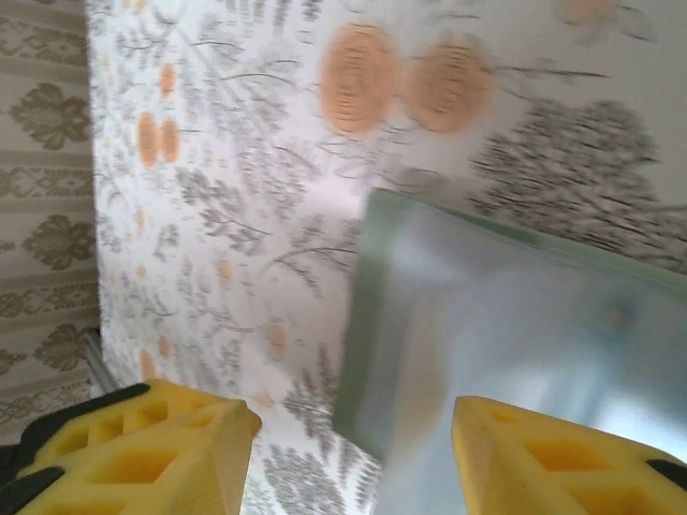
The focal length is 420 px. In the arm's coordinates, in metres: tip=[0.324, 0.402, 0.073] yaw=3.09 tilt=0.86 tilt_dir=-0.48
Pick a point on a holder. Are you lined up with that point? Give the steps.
Holder: pixel (505, 334)
Where the gripper would land if lowered vertically: (483, 352)
Gap right in the image ≈ 0.007 m
Gap up in the image ≈ 0.007 m
Image right, in the arm's axes = (cos(yaw), sin(yaw)) = (cos(3.09), sin(3.09)) = (-0.999, 0.052)
Image up, in the arm's axes = (-sin(yaw), cos(yaw)) = (-0.052, -0.999)
Move = gap right × image right + gap up × image up = 0.007 × (-0.999, 0.052) + 0.007 × (-0.052, -0.999) = (-0.007, -0.007) m
Goal = tip + move = (0.324, 0.402) + (-0.007, -0.007) = (0.317, 0.395) m
Distance to move = √((-0.007)² + (-0.007)²) = 0.010 m
Lined up (within 0.02 m)? 0.010 < 0.02, so yes
